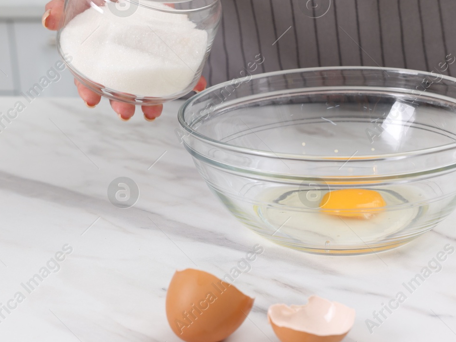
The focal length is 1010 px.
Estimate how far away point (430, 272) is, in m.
0.668
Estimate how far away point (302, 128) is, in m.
0.818
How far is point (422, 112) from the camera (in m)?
0.792
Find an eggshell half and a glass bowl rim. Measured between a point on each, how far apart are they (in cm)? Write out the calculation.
Eggshell half: at (204, 307), depth ≈ 60.3 cm
Glass bowl rim: at (347, 160), depth ≈ 63.2 cm
Difference across the image ≈ 12.3 cm
Depth difference = 63.2 − 60.3 = 2.9 cm
Distance = √(difference across the image² + depth difference²) = √(12.3² + 2.9²) = 12.6 cm
